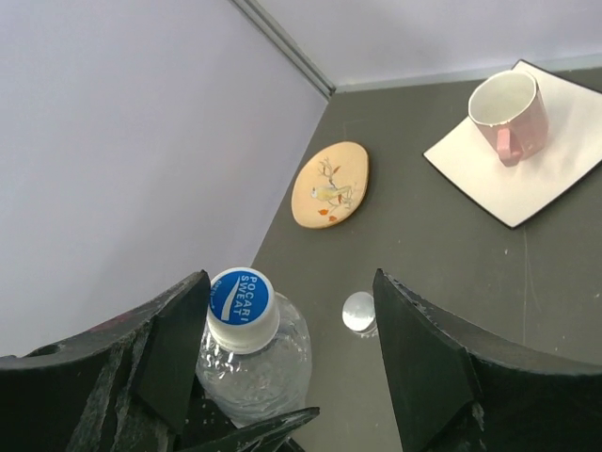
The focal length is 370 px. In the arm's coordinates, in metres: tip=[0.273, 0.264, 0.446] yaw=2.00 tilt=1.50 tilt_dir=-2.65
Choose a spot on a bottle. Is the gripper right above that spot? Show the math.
Bottle: pixel (254, 366)
Spot straight below the gripper: (531, 410)
Error right in the picture ≈ -0.053 m
Error up in the picture ≈ -0.019 m (as if seen from straight overhead; perspective puts the point's pixel above the landing spot)
Picture right, in the arm's axes = (cos(yaw), sin(yaw)) = (cos(2.00), sin(2.00)) = (-0.416, 0.909)
Picture up, in the arm's axes = (-sin(yaw), cos(yaw)) = (-0.909, -0.416)
Move = error right × picture right + error up × picture up = -0.053 × (-0.416, 0.909) + (-0.019) × (-0.909, -0.416) = (0.039, -0.040) m
Target = tip + move = (0.273, 0.264) + (0.039, -0.040) = (0.312, 0.224) m
Length of the move = √(0.039² + (-0.040)²) = 0.056 m
Lined up (within 0.02 m)? 0.056 ≥ 0.02, so no
